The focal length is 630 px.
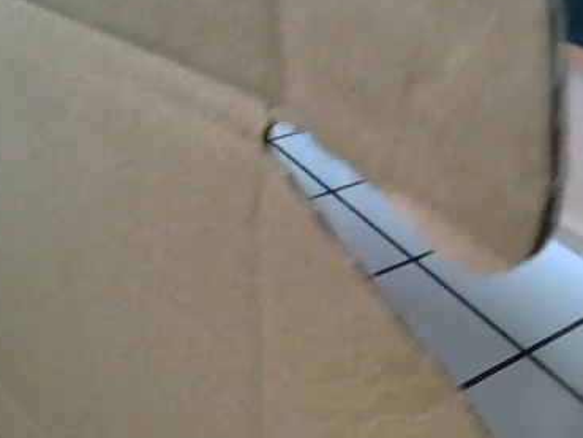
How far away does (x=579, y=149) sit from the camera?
1.388ft

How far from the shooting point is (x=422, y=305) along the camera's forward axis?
361 mm

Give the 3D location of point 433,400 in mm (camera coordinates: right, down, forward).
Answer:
(17, 21, 70)

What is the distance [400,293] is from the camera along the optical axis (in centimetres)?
37.1

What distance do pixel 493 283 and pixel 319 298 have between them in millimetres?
323

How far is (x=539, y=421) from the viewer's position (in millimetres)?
287

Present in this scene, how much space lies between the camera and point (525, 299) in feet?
1.190

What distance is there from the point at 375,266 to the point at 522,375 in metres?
0.118

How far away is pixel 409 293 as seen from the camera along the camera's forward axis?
371 millimetres

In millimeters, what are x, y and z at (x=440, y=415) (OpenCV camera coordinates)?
(17, 23, 70)

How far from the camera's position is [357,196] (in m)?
0.466

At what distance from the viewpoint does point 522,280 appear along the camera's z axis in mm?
377

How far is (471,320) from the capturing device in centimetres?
35.0

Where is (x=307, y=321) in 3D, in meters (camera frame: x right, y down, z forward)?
(0.002, 0.014, 0.082)
